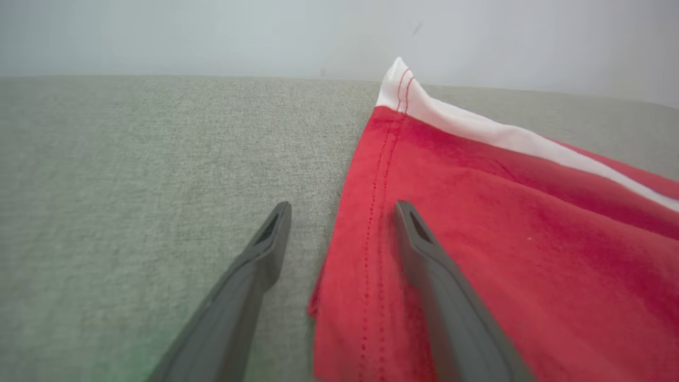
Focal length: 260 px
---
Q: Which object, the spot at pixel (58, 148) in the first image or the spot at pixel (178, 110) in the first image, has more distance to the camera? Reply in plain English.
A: Of the spot at pixel (58, 148) in the first image and the spot at pixel (178, 110) in the first image, the camera is farther from the spot at pixel (178, 110) in the first image.
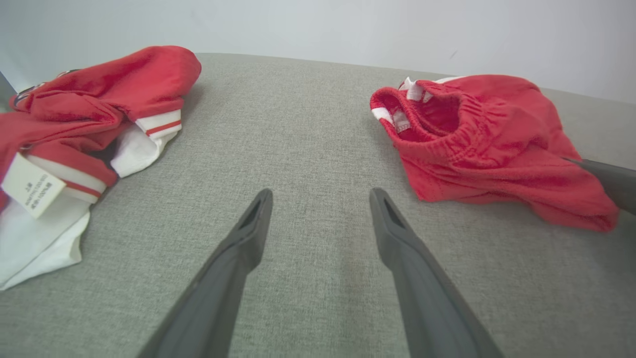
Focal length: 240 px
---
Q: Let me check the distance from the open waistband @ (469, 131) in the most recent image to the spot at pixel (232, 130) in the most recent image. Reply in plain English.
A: In the real scene, the open waistband @ (469, 131) in the most recent image and the spot at pixel (232, 130) in the most recent image are separated by 7.6 inches, point to point.
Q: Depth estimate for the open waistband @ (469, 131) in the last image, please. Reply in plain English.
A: As far as I can tell, the open waistband @ (469, 131) in the last image is 5.7 inches from the camera.
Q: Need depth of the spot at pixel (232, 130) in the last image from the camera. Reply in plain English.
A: The spot at pixel (232, 130) in the last image sits 8.9 inches from the camera.
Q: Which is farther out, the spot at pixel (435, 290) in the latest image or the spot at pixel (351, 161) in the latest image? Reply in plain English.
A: Between the spot at pixel (435, 290) in the latest image and the spot at pixel (351, 161) in the latest image, the more distant from the lens is the spot at pixel (351, 161) in the latest image.
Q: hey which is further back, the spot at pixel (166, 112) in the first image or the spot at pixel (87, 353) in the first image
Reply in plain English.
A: As for the spot at pixel (166, 112) in the first image and the spot at pixel (87, 353) in the first image, the farther away is the spot at pixel (166, 112) in the first image.
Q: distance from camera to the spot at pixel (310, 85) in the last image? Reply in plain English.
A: The distance from the camera to the spot at pixel (310, 85) in the last image is 11.9 inches.
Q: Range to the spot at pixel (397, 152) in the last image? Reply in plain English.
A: Looking through the camera, the spot at pixel (397, 152) in the last image is about 8.4 inches away.
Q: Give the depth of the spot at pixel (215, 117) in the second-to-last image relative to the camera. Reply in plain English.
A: The distance from the camera to the spot at pixel (215, 117) in the second-to-last image comes out to 5.3 inches.
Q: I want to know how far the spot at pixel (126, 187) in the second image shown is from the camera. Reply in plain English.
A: The spot at pixel (126, 187) in the second image shown appears at a camera distance of 7.0 inches.
